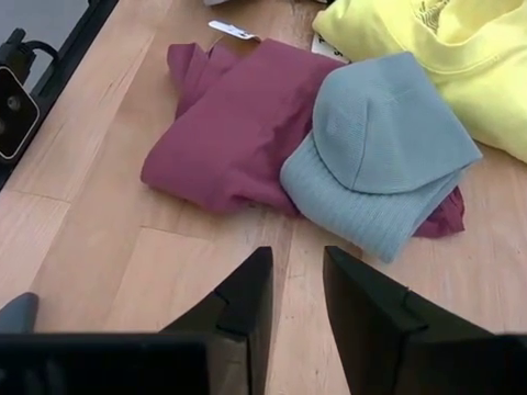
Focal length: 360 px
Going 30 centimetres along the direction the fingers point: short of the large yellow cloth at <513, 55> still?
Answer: nope
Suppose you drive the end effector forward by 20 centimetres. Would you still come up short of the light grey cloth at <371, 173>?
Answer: nope
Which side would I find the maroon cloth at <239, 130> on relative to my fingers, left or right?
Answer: left
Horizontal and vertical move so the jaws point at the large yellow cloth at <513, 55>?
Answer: 16.7 centimetres right, 6.3 centimetres up
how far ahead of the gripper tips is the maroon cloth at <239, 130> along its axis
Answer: approximately 12.8 centimetres
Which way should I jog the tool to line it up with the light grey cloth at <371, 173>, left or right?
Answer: right
